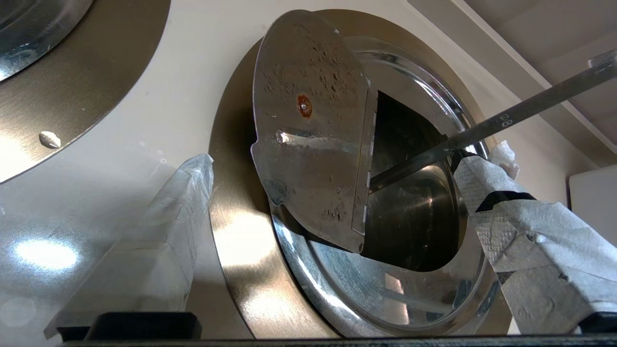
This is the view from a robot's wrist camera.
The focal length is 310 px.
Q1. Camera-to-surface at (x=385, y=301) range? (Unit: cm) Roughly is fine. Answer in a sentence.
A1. From the viewpoint of this photo, the surface at (x=385, y=301) is 19 centimeters away.

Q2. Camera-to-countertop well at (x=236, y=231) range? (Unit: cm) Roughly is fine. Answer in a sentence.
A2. From the viewpoint of this photo, the countertop well at (x=236, y=231) is 16 centimeters away.

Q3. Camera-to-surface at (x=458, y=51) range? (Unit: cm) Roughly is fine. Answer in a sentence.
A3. From the viewpoint of this photo, the surface at (x=458, y=51) is 33 centimeters away.

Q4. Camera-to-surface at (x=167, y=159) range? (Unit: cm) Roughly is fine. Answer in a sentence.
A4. From the viewpoint of this photo, the surface at (x=167, y=159) is 15 centimeters away.

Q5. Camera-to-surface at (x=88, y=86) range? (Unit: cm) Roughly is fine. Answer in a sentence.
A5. From the viewpoint of this photo, the surface at (x=88, y=86) is 14 centimeters away.

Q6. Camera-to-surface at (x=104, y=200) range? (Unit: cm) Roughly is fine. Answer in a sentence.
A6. From the viewpoint of this photo, the surface at (x=104, y=200) is 14 centimeters away.

